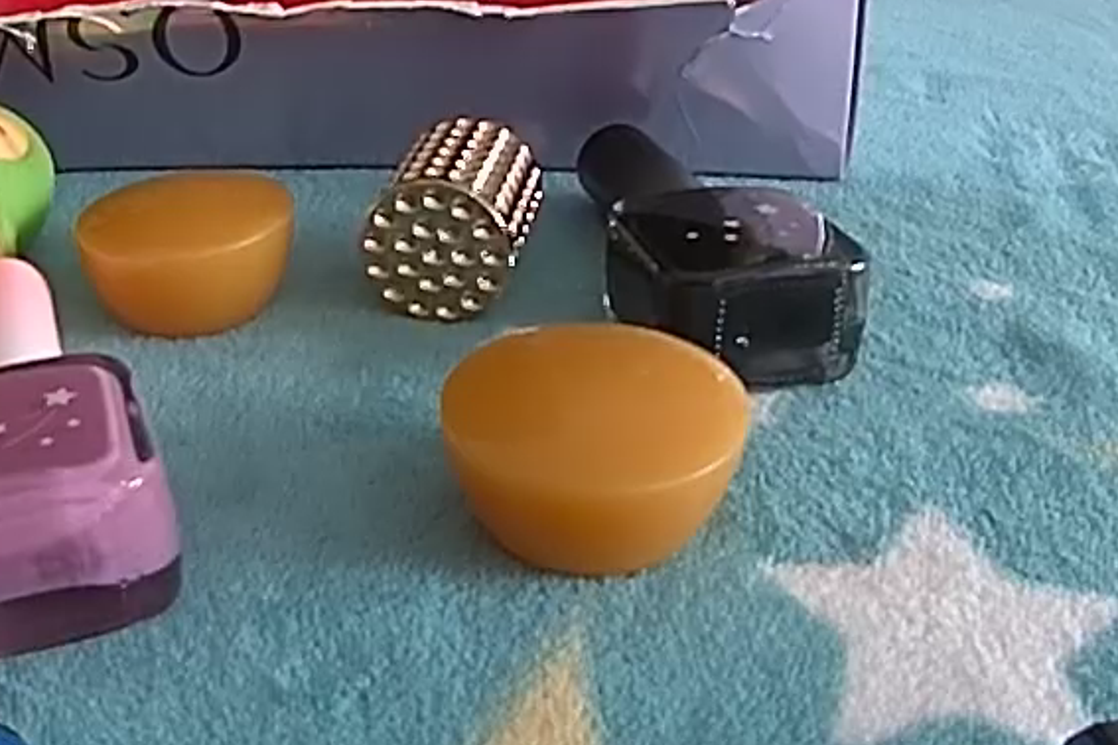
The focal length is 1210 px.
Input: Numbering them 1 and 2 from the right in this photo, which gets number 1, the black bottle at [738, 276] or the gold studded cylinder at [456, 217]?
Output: the black bottle
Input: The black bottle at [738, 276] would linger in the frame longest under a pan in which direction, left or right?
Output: right
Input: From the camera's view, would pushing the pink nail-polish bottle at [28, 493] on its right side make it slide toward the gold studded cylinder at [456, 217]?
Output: no
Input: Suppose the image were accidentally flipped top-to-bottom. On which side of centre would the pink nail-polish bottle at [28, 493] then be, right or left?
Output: left
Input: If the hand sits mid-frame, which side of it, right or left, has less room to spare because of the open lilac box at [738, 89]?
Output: right
